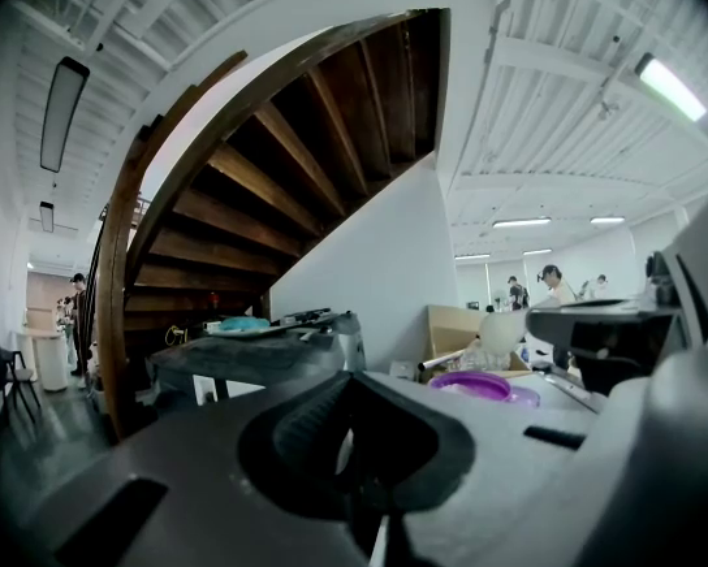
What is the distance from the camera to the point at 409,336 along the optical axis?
5.208ft

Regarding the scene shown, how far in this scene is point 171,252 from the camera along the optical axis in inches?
31.74

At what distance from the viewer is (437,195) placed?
159.5 cm

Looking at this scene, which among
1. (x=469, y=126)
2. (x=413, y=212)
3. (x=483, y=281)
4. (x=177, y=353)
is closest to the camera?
(x=177, y=353)

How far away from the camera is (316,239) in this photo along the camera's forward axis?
1720 millimetres

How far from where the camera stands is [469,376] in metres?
0.393

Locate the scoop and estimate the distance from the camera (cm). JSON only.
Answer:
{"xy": [503, 330], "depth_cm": 17.1}

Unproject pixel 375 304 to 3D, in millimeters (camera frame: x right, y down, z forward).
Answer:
(182, 183, 1656)

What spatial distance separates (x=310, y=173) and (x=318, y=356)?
3.241 ft

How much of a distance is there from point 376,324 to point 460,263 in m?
5.200

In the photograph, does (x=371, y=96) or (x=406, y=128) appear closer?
(x=371, y=96)

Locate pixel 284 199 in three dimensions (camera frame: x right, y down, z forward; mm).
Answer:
(-439, -529, 1136)

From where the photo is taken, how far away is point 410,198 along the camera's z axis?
162.2cm

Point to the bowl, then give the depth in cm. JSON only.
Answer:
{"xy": [471, 386], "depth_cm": 38.4}

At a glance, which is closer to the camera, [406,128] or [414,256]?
[406,128]

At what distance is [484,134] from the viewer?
4.463ft

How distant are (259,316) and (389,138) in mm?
1995

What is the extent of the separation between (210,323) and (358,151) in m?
1.378

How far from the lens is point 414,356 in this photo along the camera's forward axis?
5.116 ft
